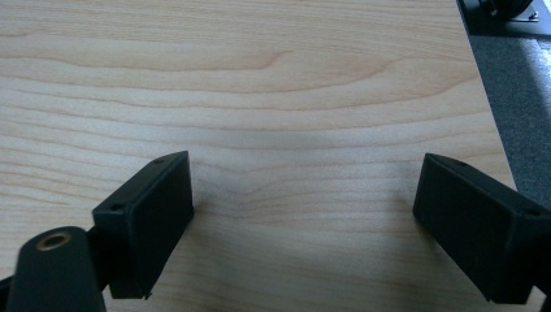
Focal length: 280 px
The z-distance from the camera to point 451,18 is 14.9 centimetres.
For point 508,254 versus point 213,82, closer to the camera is point 508,254.
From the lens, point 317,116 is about 12.1 centimetres away.
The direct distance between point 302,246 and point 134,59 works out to 11.9 centimetres.
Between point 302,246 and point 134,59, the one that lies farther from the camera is point 134,59.
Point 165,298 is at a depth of 9.0 centimetres.
